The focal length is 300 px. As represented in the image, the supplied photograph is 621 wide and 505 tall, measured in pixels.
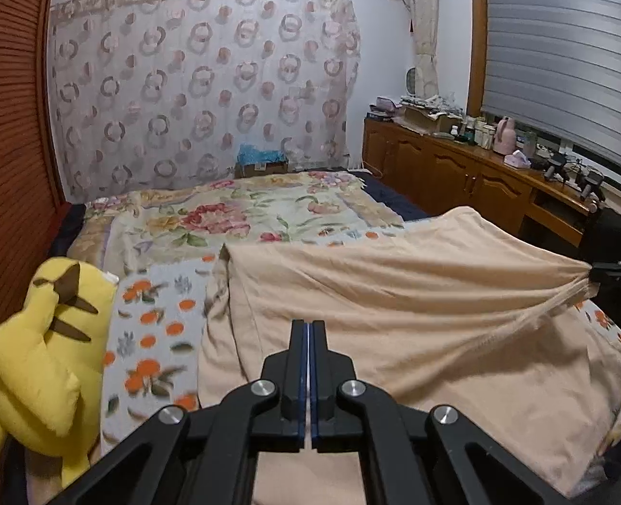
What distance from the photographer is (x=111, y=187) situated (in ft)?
5.590

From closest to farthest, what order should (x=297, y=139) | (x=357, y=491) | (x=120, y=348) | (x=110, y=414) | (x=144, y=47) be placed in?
(x=357, y=491) < (x=110, y=414) < (x=120, y=348) < (x=144, y=47) < (x=297, y=139)

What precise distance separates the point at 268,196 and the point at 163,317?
103.9cm

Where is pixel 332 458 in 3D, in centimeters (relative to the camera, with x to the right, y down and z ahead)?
(1.7, 15.6, 18.5)

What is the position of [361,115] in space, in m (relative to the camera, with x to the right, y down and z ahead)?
(0.415, -1.116, 2.200)

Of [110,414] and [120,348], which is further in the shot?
[120,348]

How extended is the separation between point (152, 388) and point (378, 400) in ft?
0.786

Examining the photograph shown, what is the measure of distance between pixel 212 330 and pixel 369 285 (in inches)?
7.16

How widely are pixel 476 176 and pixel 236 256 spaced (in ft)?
4.941

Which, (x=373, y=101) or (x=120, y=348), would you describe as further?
(x=373, y=101)

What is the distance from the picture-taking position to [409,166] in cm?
190.9

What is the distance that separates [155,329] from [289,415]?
271mm

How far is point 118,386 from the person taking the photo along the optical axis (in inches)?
8.53

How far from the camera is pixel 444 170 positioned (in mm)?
1612

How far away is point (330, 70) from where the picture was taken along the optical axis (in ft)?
6.178

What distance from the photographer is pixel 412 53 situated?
2.018 m

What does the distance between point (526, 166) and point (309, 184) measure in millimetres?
1171

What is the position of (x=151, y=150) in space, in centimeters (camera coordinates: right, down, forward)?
(-108.1, -69.5, 171.4)

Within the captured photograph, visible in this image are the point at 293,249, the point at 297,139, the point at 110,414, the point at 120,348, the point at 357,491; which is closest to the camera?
the point at 357,491

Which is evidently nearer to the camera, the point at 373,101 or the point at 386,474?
the point at 386,474

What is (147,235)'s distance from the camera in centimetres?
97.1

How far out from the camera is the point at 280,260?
35.7 centimetres

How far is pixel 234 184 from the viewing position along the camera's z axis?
1361 millimetres
